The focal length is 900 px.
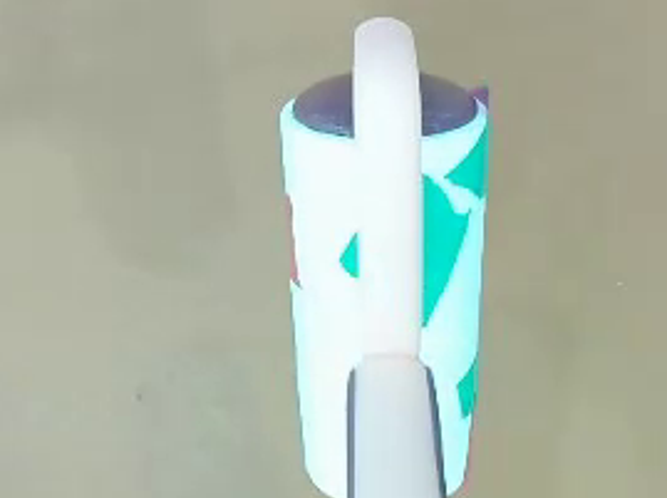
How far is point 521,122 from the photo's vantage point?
0.337 m

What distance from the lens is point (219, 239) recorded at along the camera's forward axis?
35.4 centimetres

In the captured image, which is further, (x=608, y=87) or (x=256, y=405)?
(x=256, y=405)

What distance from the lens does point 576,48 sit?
329 millimetres

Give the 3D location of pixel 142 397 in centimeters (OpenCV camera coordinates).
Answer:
(-8.2, 6.1, 37.0)

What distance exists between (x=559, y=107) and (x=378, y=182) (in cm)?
20.1

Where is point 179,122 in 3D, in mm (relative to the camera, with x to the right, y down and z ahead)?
(-60, -50, 344)

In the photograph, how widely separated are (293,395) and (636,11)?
20.6 centimetres

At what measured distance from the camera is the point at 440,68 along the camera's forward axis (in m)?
0.334

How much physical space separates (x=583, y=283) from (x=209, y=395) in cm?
16.1

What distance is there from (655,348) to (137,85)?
0.770ft

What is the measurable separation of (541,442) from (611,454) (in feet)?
0.105

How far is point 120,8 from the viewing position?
1.098ft

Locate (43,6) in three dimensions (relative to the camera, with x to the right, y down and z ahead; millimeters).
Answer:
(-115, -98, 336)

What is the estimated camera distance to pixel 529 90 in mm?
334

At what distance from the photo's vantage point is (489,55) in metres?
0.332

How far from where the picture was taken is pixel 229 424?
372 mm

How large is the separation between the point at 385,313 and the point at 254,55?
7.97 inches

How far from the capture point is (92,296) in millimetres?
362
